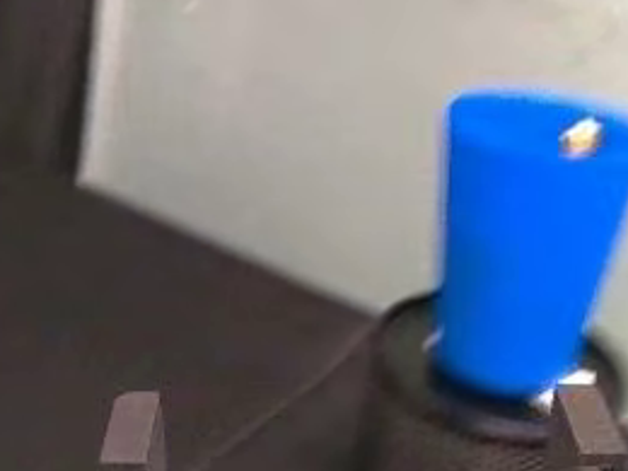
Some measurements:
How wide does the hand have to open to take the blue cup? Measure in millimetres. No need to be exact. Leave out the unit.
49

From the image, estimate how long the blue cup really is. Measure in millimetres. No need to be exact. Leave out the unit.
96

The blue cup is how far from the camera? Measure in millimetres. No need to be exact. Leave out the unit.
260

